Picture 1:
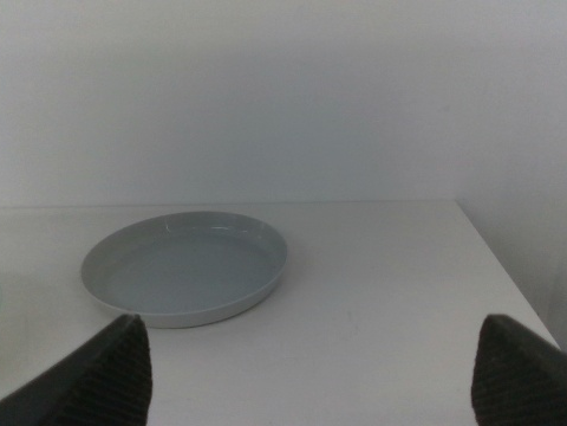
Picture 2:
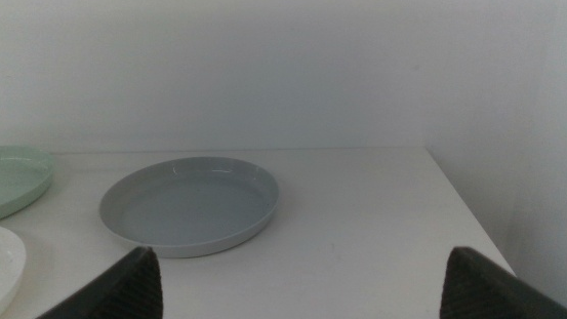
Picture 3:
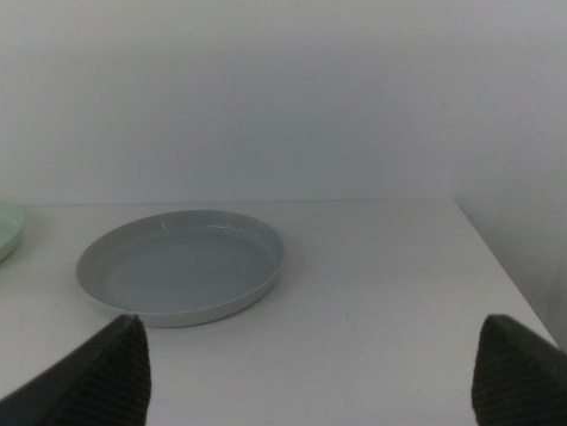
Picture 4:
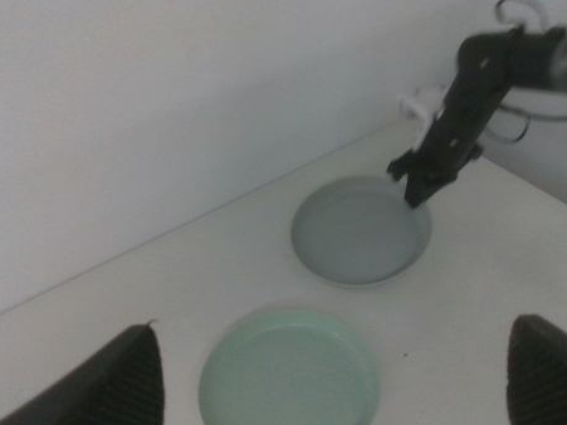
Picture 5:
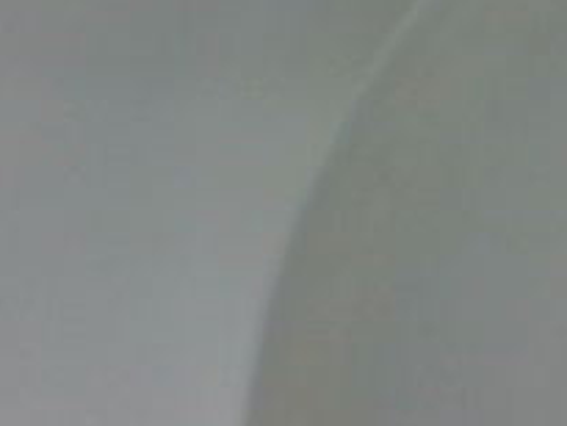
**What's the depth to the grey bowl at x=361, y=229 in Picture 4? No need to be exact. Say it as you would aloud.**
Seven hundred sixty-five millimetres

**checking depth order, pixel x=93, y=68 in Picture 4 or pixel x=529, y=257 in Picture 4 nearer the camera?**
Pixel x=93, y=68 in Picture 4

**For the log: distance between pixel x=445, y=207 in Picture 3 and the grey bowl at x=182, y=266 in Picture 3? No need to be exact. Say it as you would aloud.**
Three hundred twenty-four millimetres

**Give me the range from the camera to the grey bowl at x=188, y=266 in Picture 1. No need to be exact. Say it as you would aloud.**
Five hundred eleven millimetres

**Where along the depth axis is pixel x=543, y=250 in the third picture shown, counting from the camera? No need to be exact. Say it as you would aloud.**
Six hundred ninety-four millimetres

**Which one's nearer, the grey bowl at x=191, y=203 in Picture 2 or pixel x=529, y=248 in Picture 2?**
The grey bowl at x=191, y=203 in Picture 2

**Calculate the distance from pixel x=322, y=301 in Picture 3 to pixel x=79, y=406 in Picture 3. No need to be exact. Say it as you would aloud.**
Three hundred eighty-four millimetres

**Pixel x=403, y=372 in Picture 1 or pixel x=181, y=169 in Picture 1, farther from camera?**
Pixel x=181, y=169 in Picture 1

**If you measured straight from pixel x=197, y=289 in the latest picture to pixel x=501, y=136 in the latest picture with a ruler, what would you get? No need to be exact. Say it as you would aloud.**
Forty-three millimetres

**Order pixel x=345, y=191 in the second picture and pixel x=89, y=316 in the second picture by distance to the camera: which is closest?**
Pixel x=89, y=316 in the second picture

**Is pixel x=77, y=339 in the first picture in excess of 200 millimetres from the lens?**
Yes

